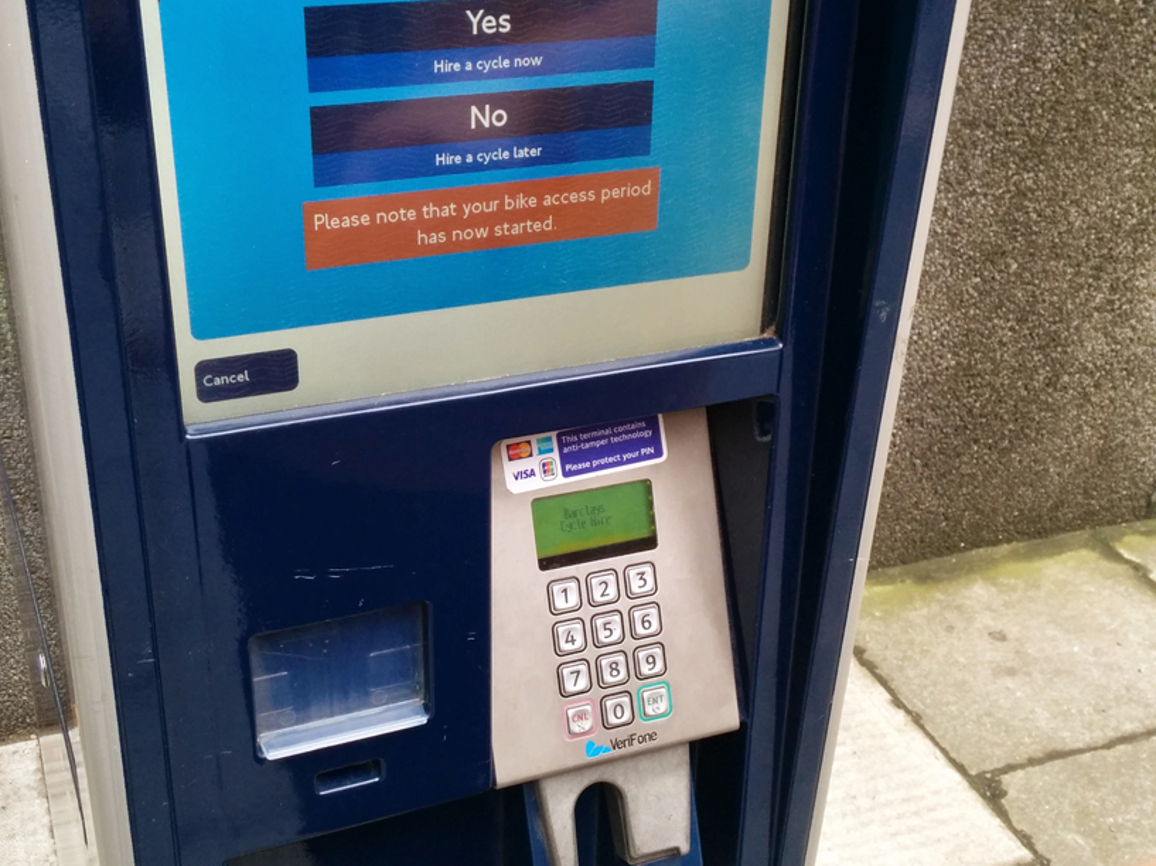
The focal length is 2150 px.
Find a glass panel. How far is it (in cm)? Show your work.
Pixel: (340, 681)
Edge pixels: (255, 712), (425, 647)
Span in pixels = √((425 − 255)² + (712 − 647)²) = 182 px
True span ≈ 8.2 cm
Depth = focal length × true span ÷ span in pixels = 2150 × 8.2 ÷ 182 = 96.9 cm
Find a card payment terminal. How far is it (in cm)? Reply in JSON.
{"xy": [607, 627], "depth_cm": 99.8}
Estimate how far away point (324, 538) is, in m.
0.91
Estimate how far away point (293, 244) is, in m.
0.87
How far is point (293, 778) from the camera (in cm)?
95.4
